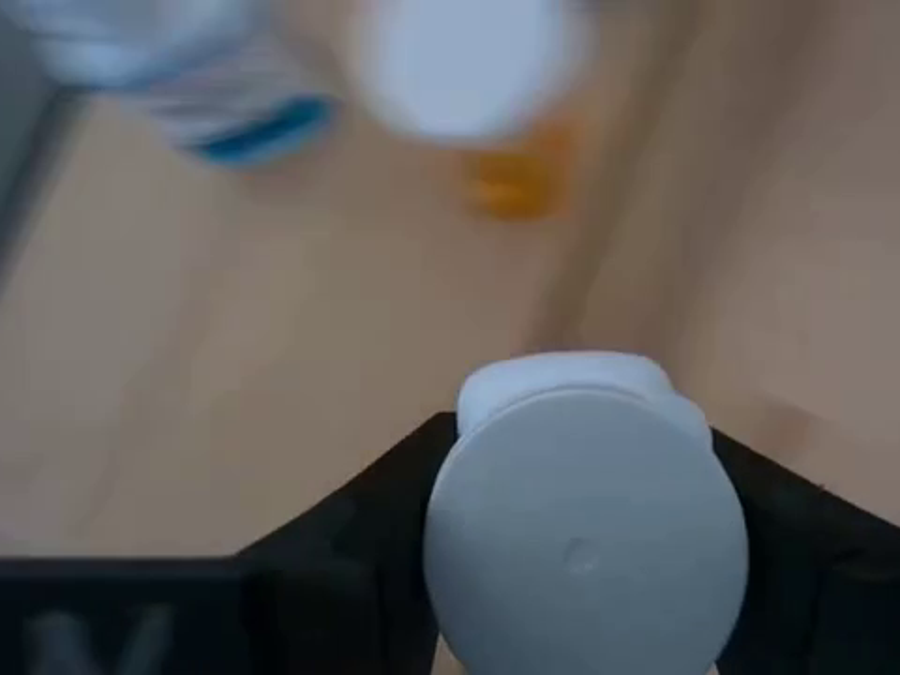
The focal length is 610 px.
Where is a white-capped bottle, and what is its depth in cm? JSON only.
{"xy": [584, 529], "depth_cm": 7.0}
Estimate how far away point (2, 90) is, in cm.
28.1
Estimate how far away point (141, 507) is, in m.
0.201
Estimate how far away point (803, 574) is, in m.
0.065
